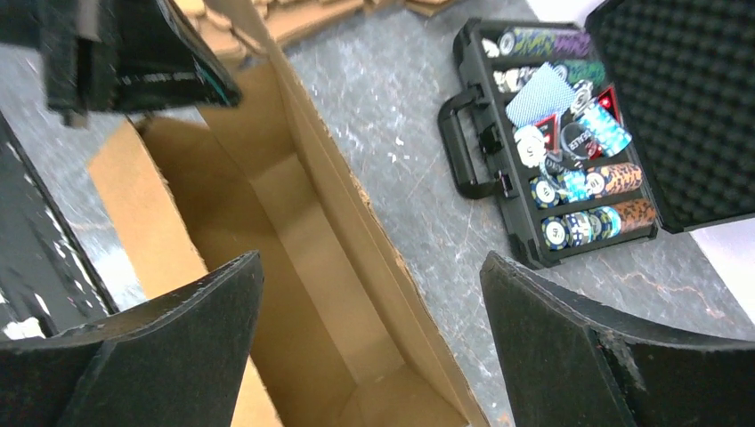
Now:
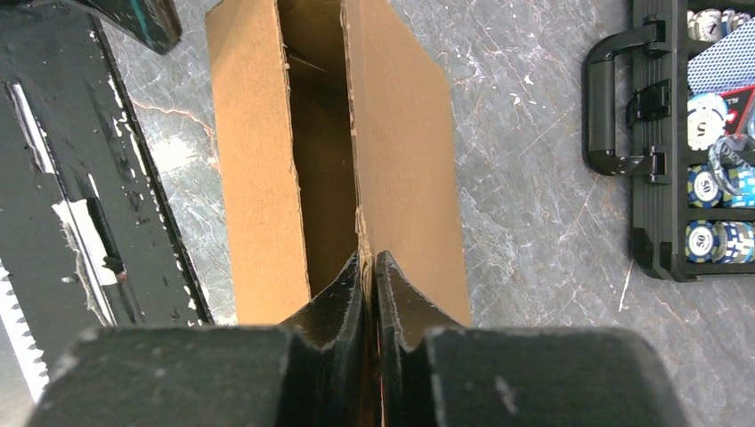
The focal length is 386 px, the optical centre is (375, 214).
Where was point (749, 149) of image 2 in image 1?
[565, 159]
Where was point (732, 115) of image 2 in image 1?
[547, 137]
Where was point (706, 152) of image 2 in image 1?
[538, 167]
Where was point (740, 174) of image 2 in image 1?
[565, 178]
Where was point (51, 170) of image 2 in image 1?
[2, 300]
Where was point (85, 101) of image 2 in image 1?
[27, 234]
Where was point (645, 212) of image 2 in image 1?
[512, 220]
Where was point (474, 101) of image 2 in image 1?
[360, 166]
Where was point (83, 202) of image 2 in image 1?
[32, 320]
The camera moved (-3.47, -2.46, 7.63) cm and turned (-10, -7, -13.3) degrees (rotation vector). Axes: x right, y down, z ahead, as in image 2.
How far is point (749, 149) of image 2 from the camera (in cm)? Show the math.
Same point in image 1: (565, 159)
Lens distortion: small
Without the rotation = (565, 159) rotated by (10, 7, 13.3) degrees = (652, 138)
Parallax in x = 652 - 749 = -97 px
Pixels from centre = 652 - 375 = 277 px
Depth = (focal length * move right - pixels from centre * move ahead) / parallax = (386 * (-3.47) - 277 * 7.63) / (-97) = (-1339.42 - 2113.51) / (-97) = -3452.93 / (-97) = 35.6 cm
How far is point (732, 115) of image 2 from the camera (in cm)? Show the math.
Same point in image 1: (547, 137)
Lens distortion: small
Without the rotation = (547, 137) rotated by (10, 7, 13.3) degrees = (640, 110)
Parallax in x = 640 - 732 = -92 px
Pixels from centre = 640 - 375 = 265 px
Depth = (focal length * move right - pixels from centre * move ahead) / parallax = (386 * (-3.47) - 265 * 7.63) / (-92) = (-1339.42 - 2021.95) / (-92) = -3361.37 / (-92) = 36.5 cm
